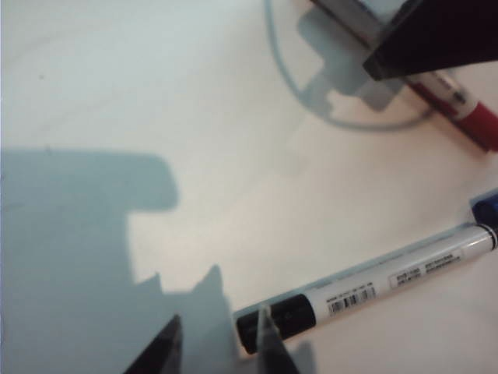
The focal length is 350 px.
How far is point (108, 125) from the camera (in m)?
0.151
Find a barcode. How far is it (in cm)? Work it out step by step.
Position in the image: (359, 295)
Edges: (328, 307), (375, 289)
Size in pixels = √((375 − 328)² + (307 − 289)²) = 50 px
Real size ≈ 2.4 cm
Distance from the camera = focal length × real size / size in pixels = 350 × 2.4 / 50 = 16.8 cm
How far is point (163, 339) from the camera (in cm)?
8.4
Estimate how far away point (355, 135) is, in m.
0.184
